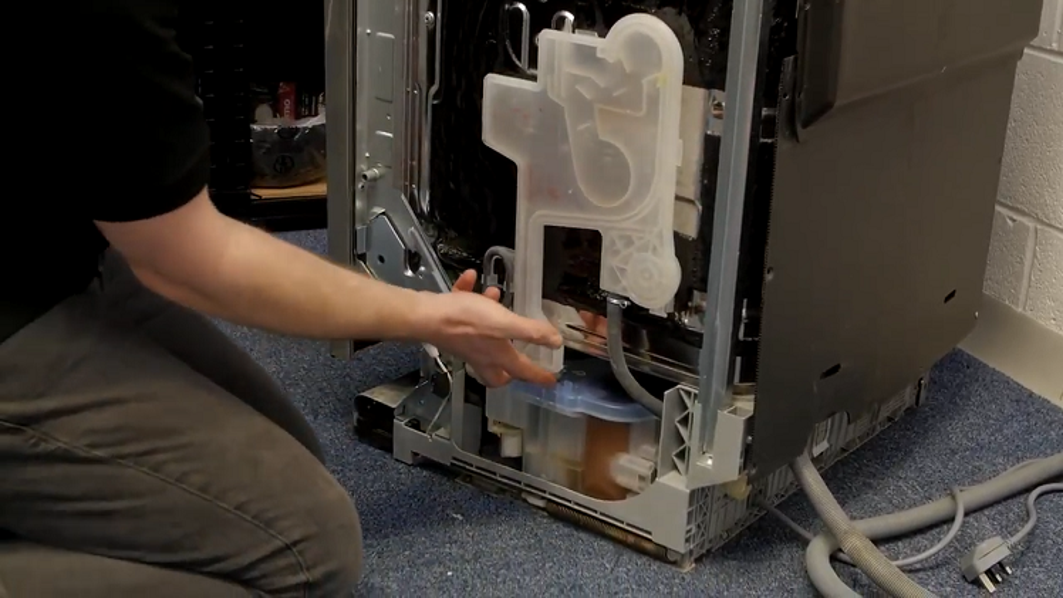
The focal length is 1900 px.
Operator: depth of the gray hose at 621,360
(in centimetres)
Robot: Roughly 186.5cm from the viewpoint.
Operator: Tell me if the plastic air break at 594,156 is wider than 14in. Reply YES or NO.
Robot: NO
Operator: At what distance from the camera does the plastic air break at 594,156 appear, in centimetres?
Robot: It's about 179.8cm away.
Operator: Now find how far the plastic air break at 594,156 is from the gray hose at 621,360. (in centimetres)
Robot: I'd say 20.7cm.
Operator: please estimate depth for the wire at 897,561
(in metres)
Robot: Roughly 1.920m from the viewpoint.
